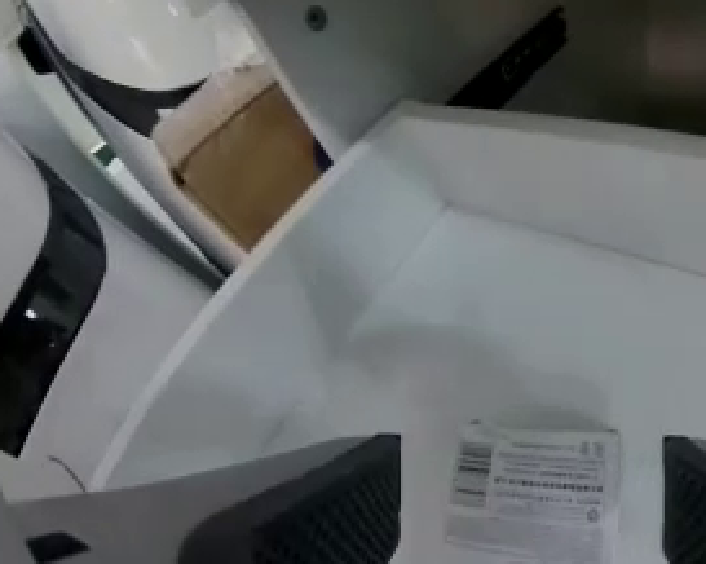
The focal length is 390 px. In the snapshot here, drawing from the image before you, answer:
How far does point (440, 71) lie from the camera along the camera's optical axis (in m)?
0.262

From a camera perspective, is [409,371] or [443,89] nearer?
[409,371]

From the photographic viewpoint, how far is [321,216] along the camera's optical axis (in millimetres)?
227

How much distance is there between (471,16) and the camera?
25.5cm

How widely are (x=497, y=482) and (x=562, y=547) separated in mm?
37

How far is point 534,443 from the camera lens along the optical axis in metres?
0.146

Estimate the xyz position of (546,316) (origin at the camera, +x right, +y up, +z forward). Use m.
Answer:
(0.096, -0.020, 0.182)

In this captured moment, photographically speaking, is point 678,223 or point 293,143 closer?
point 678,223

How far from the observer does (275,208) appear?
14.15 inches

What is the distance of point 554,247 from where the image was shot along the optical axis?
199 mm

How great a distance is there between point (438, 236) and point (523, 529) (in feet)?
0.594

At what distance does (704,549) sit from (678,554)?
1.3cm

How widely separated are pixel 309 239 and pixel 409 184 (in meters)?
0.072

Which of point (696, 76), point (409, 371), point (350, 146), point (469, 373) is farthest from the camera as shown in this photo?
point (696, 76)

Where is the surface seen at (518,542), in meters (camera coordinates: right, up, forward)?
(0.055, -0.105, 0.132)

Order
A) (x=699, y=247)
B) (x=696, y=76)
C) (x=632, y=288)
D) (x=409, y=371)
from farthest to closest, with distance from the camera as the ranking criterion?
(x=696, y=76)
(x=409, y=371)
(x=632, y=288)
(x=699, y=247)

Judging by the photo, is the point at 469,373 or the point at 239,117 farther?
the point at 239,117

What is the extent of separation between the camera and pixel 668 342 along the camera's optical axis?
135mm

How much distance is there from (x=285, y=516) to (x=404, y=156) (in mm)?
213

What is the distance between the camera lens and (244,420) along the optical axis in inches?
9.52

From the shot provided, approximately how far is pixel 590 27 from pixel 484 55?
0.171 metres

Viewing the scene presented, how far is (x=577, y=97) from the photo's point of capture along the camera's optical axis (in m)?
0.352

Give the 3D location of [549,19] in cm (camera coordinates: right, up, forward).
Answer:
(16.5, 25.6, 29.4)
